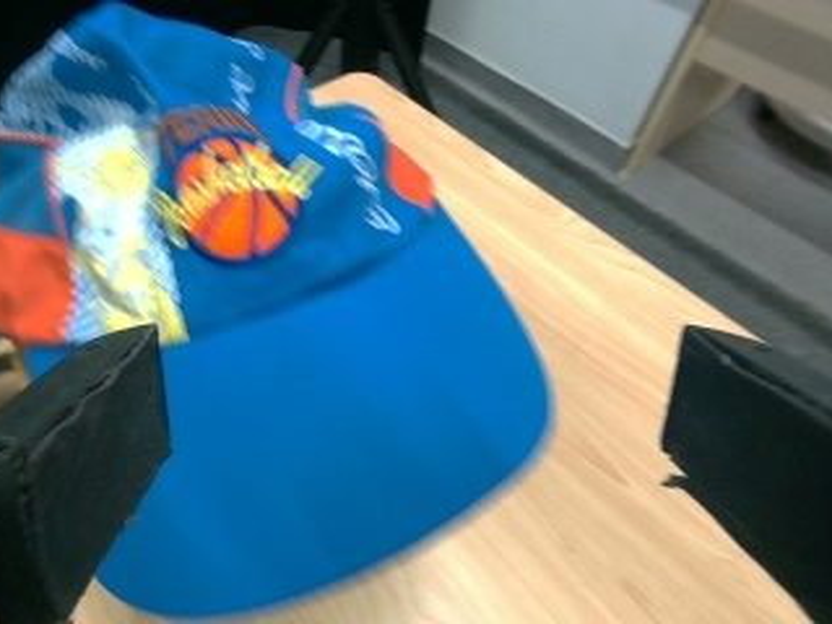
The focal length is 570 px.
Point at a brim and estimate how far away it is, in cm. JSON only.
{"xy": [360, 406], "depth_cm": 14.2}
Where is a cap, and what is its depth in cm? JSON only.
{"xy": [211, 209], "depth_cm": 14.8}
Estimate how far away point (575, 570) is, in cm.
34.0
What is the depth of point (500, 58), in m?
1.617
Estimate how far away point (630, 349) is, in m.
0.440
